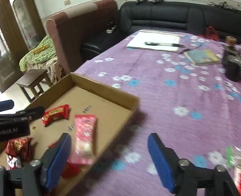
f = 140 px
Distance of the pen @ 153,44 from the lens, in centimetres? 46.7
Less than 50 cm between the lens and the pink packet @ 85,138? yes
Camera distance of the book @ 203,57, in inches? 14.4
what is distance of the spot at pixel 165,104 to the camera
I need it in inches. 10.2
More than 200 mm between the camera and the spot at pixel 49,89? yes
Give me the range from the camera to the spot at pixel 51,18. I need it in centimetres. 96.0
